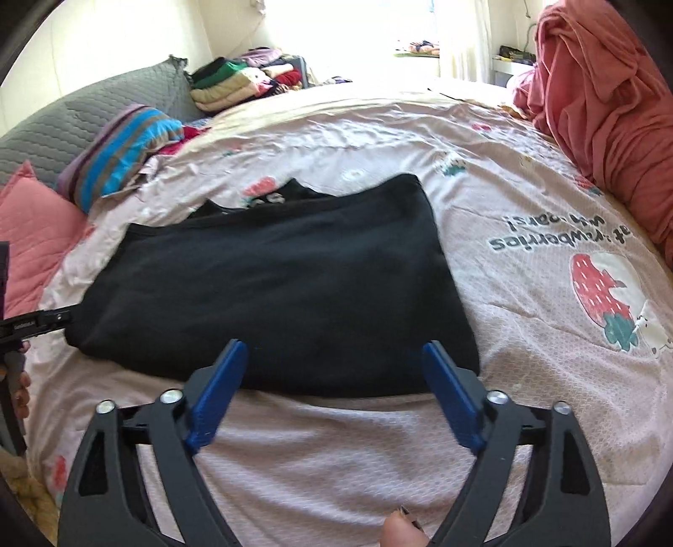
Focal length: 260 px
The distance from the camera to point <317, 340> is 17 cm.
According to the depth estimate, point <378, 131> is 46 cm from the camera.
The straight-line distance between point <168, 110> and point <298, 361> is 169 cm.
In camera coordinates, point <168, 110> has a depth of 106 cm.
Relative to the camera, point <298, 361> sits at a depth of 16 cm.
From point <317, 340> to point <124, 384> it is 19 cm.
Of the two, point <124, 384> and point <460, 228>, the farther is point <460, 228>.
